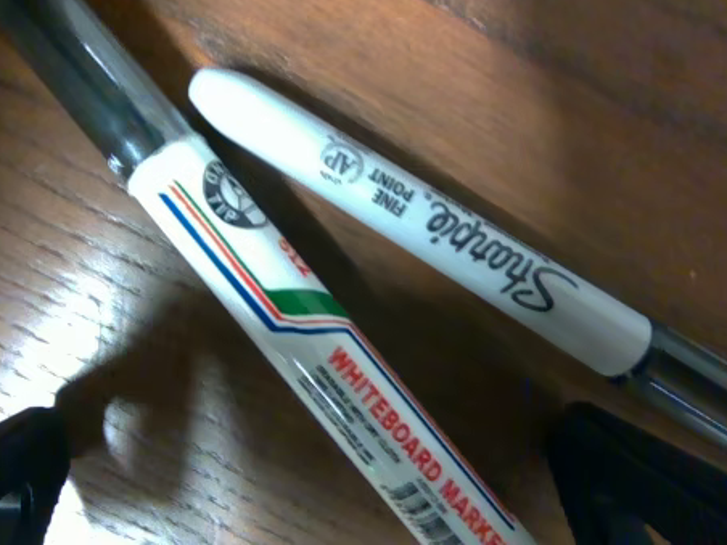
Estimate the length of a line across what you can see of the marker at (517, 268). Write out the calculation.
Real size: about 1.1 cm
Edges: (494, 307), (530, 247)
Size in the image = sqrt((530 - 494)^2 + (307 - 247)^2) = 70 px
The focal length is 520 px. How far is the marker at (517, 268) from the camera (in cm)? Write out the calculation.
Distance = focal length * real size / size in the image = 520 * 1.1 / 70 = 8.2 cm
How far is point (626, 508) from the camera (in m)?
0.074
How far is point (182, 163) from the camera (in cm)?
8.1
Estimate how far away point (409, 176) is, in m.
0.087
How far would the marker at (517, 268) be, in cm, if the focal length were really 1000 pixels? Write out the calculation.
Distance = focal length * real size / size in the image = 1000 * 1.1 / 70 = 15.7 cm
